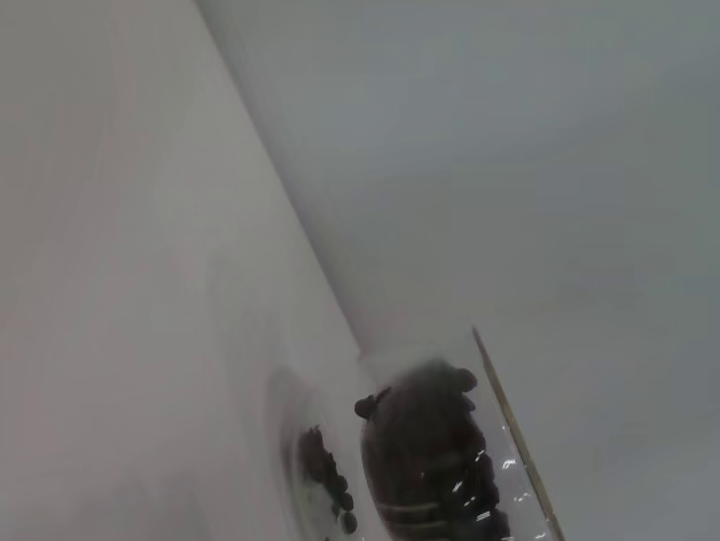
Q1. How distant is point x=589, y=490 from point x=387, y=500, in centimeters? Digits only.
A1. 41.5

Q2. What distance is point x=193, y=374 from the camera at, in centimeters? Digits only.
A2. 22.4

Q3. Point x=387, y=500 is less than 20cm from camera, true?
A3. no

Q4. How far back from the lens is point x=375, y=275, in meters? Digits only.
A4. 0.553

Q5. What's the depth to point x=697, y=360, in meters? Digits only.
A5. 0.593

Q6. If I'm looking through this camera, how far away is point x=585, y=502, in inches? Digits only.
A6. 24.9

